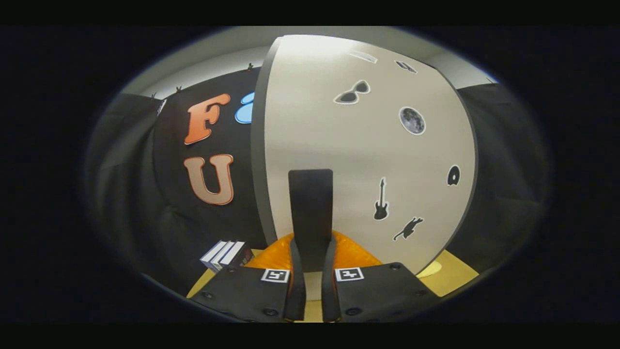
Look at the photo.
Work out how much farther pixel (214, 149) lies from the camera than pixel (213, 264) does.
approx. 28 cm
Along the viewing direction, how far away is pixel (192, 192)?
approx. 61 cm
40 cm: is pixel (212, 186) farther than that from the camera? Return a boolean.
true
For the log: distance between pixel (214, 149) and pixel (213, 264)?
approx. 54 cm
